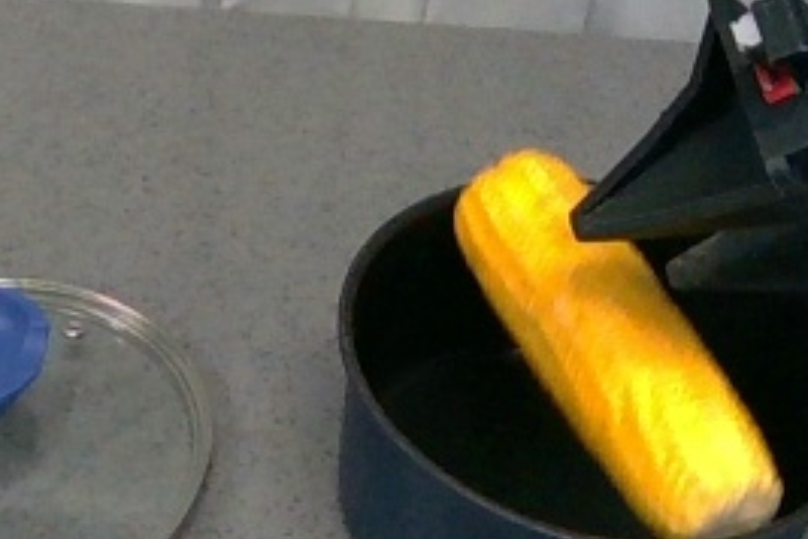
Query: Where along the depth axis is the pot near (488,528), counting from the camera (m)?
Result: Roughly 0.333 m.
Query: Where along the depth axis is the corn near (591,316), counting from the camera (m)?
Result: Roughly 0.355 m.
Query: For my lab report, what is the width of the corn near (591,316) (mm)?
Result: Roughly 46 mm.
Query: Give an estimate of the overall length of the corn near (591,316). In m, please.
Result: Roughly 0.130 m.
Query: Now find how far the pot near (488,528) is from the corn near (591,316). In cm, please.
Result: Roughly 6.8 cm.
